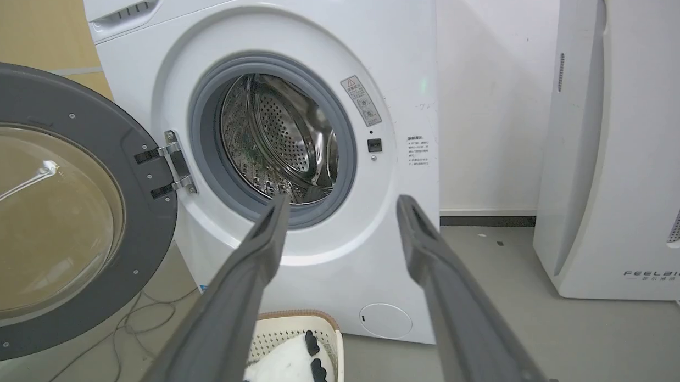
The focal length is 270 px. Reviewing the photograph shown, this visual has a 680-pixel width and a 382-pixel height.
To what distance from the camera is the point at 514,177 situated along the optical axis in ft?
2.866

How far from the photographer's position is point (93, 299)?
1.563 ft

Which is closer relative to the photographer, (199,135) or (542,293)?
(199,135)

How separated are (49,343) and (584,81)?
3.538ft

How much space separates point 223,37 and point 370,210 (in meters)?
0.384

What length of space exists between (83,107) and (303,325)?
56.5 cm

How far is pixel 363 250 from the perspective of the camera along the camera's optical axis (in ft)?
1.709

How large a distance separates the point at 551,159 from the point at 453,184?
1.046ft

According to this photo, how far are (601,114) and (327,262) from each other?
0.596 meters

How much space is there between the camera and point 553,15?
0.670 m

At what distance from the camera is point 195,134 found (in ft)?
1.725

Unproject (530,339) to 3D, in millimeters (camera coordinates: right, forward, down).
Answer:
(425, 592, 332)

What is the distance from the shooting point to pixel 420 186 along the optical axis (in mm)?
434

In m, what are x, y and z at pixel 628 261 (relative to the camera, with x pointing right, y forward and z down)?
(0.626, 0.561, 0.154)

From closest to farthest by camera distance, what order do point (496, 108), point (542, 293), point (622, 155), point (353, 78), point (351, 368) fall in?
point (353, 78)
point (622, 155)
point (351, 368)
point (542, 293)
point (496, 108)

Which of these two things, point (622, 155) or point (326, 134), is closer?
point (622, 155)

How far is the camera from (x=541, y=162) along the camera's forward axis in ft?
2.729

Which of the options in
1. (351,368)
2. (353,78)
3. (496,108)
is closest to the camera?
(353,78)

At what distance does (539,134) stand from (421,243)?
0.936 metres

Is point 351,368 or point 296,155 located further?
point 296,155

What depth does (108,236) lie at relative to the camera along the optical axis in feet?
1.485

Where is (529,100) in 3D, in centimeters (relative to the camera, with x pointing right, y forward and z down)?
(55.1, 76.9, -26.4)

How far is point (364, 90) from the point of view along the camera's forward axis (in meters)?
0.407
